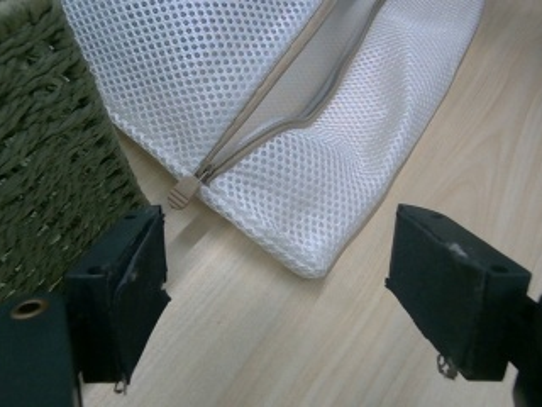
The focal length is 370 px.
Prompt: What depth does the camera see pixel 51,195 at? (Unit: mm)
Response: Around 125 mm.

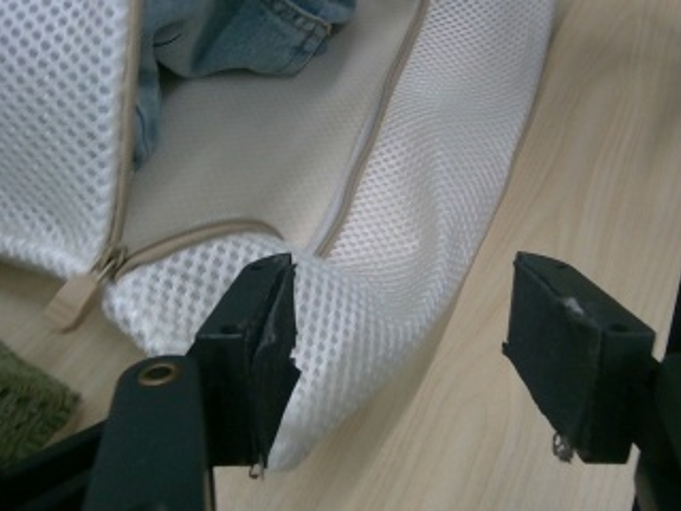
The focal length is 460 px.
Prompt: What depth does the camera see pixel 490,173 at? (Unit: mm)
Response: Around 229 mm.

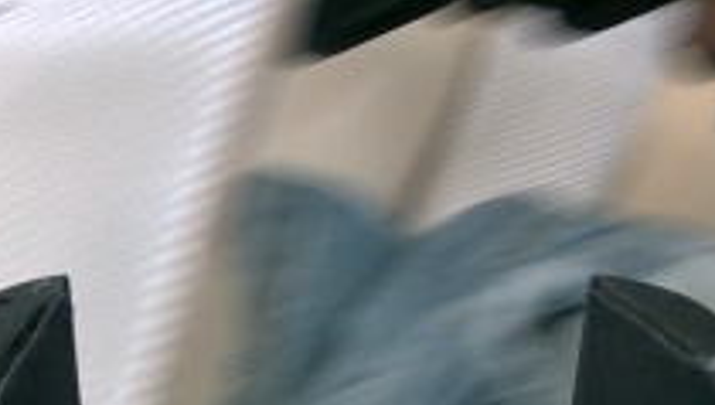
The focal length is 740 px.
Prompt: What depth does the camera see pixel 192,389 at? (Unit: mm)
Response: Around 247 mm.

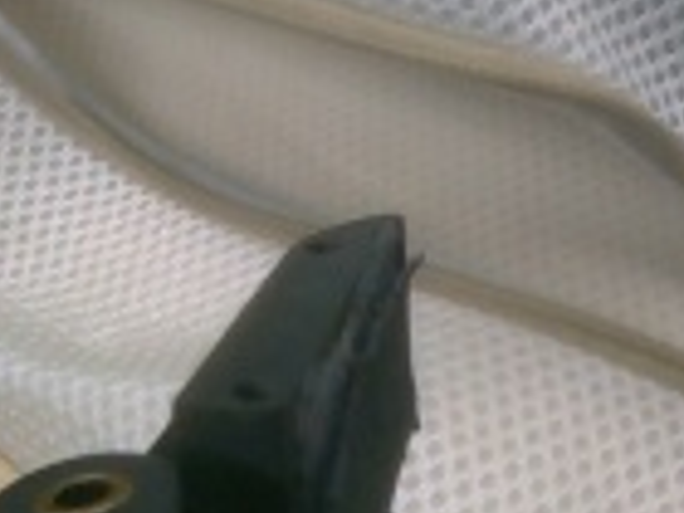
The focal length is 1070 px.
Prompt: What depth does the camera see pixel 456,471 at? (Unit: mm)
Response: Around 175 mm.

